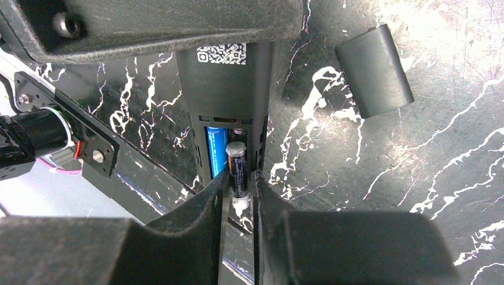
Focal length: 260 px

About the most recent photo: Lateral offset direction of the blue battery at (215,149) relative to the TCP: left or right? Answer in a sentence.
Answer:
For the blue battery at (215,149), it's left.
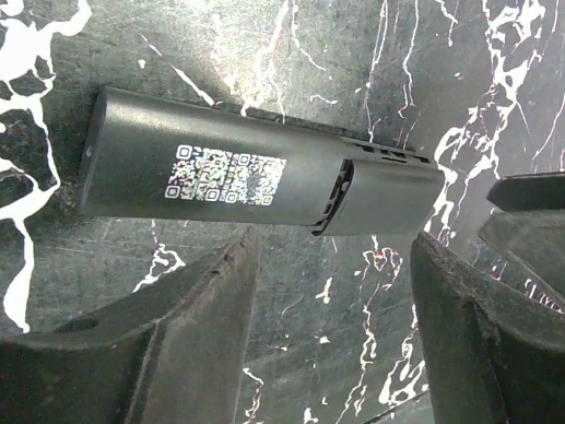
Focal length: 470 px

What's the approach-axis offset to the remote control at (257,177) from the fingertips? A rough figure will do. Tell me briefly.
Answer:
The remote control at (257,177): 1 inch.
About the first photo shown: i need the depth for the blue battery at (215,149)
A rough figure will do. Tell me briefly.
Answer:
Looks like 5 inches.
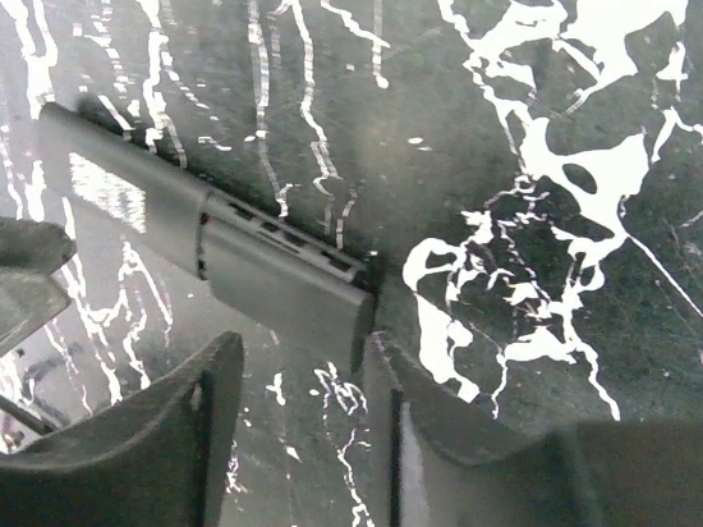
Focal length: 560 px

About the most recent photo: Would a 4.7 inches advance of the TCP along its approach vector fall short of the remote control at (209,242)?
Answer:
no
